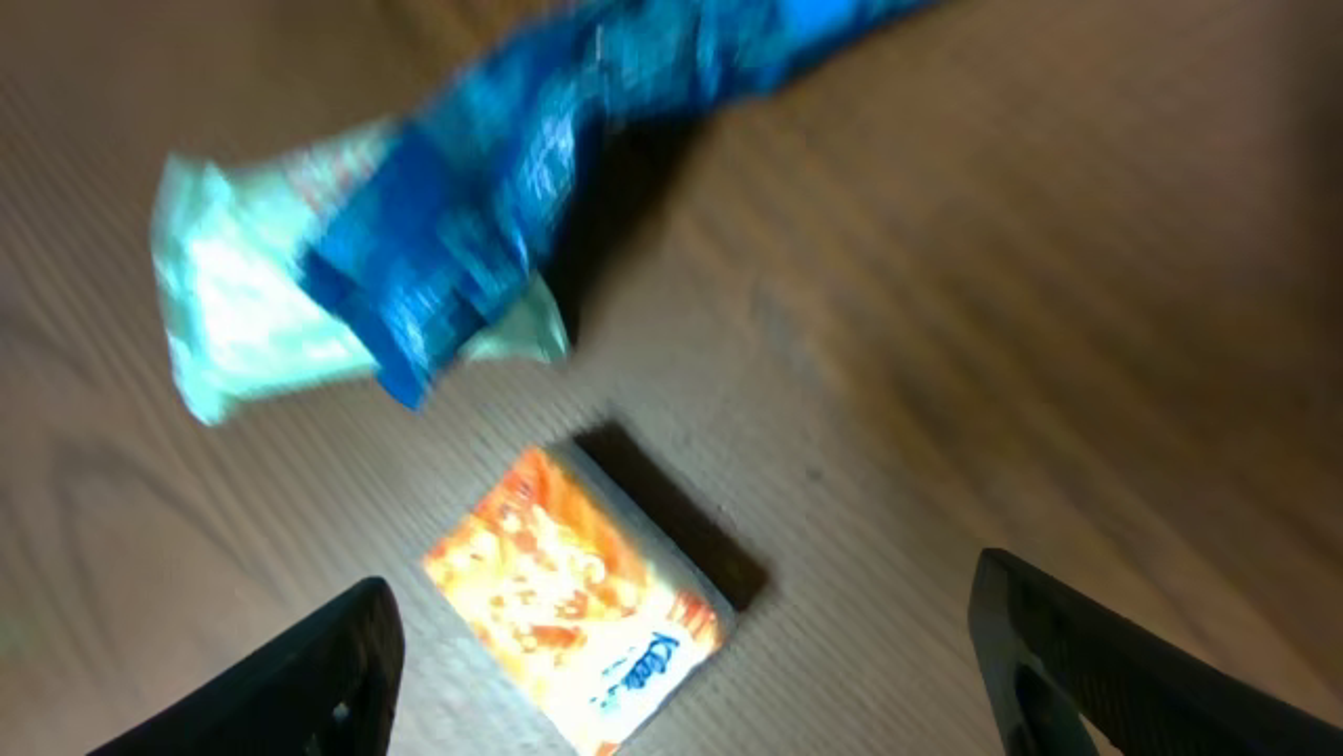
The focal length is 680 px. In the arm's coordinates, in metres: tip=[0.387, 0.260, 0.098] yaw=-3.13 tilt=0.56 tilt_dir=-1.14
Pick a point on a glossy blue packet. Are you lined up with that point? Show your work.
Glossy blue packet: pixel (435, 242)
Where the gripper would land: (756, 526)
Offset right in the picture ≈ -0.067 m
Offset up in the picture ≈ 0.071 m
Picture right, in the arm's axes = (cos(yaw), sin(yaw)) = (cos(-3.13), sin(-3.13)) = (-1.000, -0.012)
Picture up, in the arm's axes = (-sin(yaw), cos(yaw)) = (0.012, -1.000)
Move = offset right · picture right + offset up · picture up = -0.067 · (-1.000, -0.012) + 0.071 · (0.012, -1.000) = (0.068, -0.070) m
New position = tip + move = (0.387, 0.260) + (0.068, -0.070) = (0.455, 0.190) m
Length of the move = √(0.068² + (-0.070)²) = 0.098 m
Lined up (within 0.02 m)? 0.098 ≥ 0.02, so no
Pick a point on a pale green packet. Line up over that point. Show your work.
Pale green packet: pixel (259, 345)
Where the gripper would land: (756, 526)
Offset right in the picture ≈ -0.141 m
Offset up in the picture ≈ 0.052 m
Picture right, in the arm's axes = (cos(yaw), sin(yaw)) = (cos(-3.13), sin(-3.13)) = (-1.000, -0.012)
Picture up, in the arm's axes = (-sin(yaw), cos(yaw)) = (0.012, -1.000)
Move = offset right · picture right + offset up · picture up = -0.141 · (-1.000, -0.012) + 0.052 · (0.012, -1.000) = (0.142, -0.050) m
New position = tip + move = (0.387, 0.260) + (0.142, -0.050) = (0.529, 0.210) m
Length of the move = √(0.142² + (-0.050)²) = 0.151 m
Lined up before moving (within 0.02 m)? 0.151 ≥ 0.02, so no
